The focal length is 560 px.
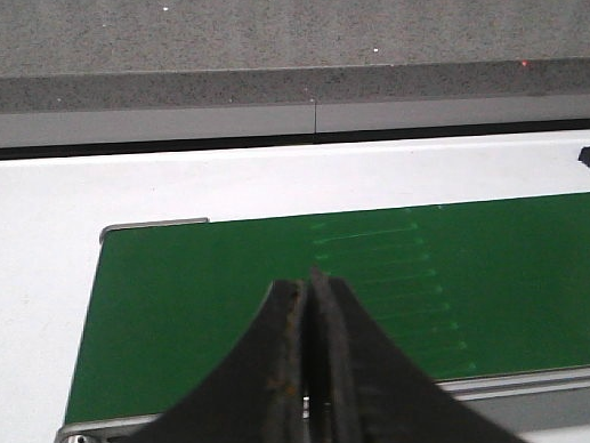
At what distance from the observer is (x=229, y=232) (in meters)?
0.418

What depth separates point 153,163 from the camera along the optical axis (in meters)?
0.588

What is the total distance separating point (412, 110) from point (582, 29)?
0.679 feet

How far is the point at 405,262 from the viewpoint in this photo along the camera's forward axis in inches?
15.60

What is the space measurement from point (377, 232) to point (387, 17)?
27.8 cm

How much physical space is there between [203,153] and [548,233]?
1.151ft

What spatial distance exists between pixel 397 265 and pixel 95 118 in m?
0.360

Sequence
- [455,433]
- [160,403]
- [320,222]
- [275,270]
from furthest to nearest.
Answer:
[320,222] > [275,270] > [160,403] > [455,433]

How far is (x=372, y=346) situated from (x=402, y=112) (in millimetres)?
543

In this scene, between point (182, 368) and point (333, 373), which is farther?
point (182, 368)

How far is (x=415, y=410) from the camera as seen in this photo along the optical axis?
7.0 centimetres

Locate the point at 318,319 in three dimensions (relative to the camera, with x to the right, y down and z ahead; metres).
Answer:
(0.005, 0.019, 0.109)

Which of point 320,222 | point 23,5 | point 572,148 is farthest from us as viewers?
point 572,148

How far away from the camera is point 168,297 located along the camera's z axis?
37.6 centimetres

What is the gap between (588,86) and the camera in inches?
23.56

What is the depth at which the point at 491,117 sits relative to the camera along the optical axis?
24.51 inches

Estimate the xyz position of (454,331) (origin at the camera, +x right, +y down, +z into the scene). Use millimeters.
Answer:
(100, 68, 354)

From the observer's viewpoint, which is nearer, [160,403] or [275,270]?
[160,403]

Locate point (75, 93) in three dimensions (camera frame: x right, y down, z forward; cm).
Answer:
(-21.5, -12.6, 54.9)

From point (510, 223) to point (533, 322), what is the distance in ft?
0.298

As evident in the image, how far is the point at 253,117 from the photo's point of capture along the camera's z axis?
0.591 metres

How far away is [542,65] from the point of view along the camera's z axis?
57.0 cm

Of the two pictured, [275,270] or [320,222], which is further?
[320,222]
